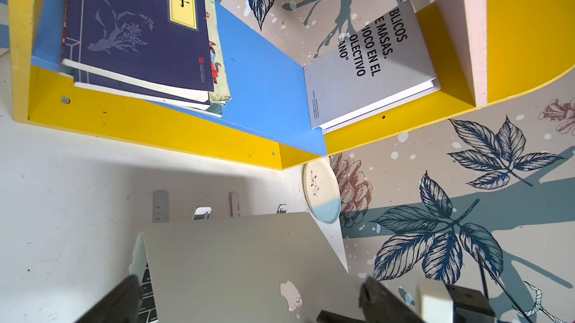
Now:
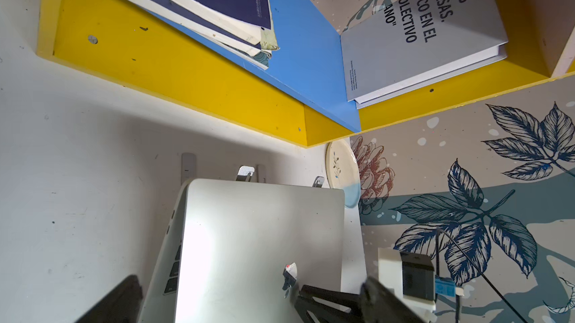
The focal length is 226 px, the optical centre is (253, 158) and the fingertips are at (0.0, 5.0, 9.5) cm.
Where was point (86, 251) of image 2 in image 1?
[59, 294]
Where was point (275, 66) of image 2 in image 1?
[231, 112]
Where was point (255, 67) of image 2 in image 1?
[210, 116]
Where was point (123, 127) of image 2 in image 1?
[96, 175]
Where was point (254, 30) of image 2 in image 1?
[200, 93]
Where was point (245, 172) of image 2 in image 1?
[202, 212]
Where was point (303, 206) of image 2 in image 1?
[268, 233]
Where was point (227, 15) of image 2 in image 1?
[172, 86]
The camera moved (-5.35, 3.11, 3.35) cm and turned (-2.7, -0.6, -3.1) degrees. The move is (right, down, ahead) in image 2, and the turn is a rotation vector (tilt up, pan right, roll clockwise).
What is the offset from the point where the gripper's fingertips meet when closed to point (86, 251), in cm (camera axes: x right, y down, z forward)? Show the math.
Same point in image 1: (59, 294)
Lens distortion: small
With the camera's turn undone = (59, 294) rotated by (2.7, 0.6, 3.1) degrees = (61, 269)
Parallax in x = 61 − 86 = -25 px
Pixels from centre = 61 − 253 = -192 px
Depth = (focal length × move right − pixels from centre × move ahead) ÷ parallax = (226 × (-5.35) − (-192) × 3.35) ÷ (-25) = (-1209.1 − (-643.2)) ÷ (-25) = -565.9 ÷ (-25) = 22.6 cm
Right of the camera ≈ -16.7 cm
Down from the camera ≈ 8.8 cm
Offset = (right, down, depth) − fingertips = (-16.7, 8.8, 22.6) − (0.0, 5.0, 9.5) = (-16.7, 3.8, 13.1) cm
Would the fingertips close on that exact spot? no
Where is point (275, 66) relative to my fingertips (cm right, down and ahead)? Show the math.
Same point in image 1: (231, 112)
Lens distortion: small
With the camera's turn undone = (231, 112) rotated by (2.7, 0.6, 3.1) degrees = (236, 100)
Parallax in x = 236 − 275 = -39 px
Pixels from centre = 236 − 253 = -17 px
Depth = (focal length × move right − pixels from centre × move ahead) ÷ parallax = (226 × (-5.35) − (-17) × 3.35) ÷ (-39) = (-1209.1 − (-56.95)) ÷ (-39) = -1152.15 ÷ (-39) = 29.5 cm
Right of the camera ≈ 3.0 cm
Down from the camera ≈ -11.3 cm
Offset = (right, down, depth) − fingertips = (3.0, -11.3, 29.5) − (0.0, 5.0, 9.5) = (3.0, -16.3, 20.0) cm
Would the fingertips close on that exact spot? no
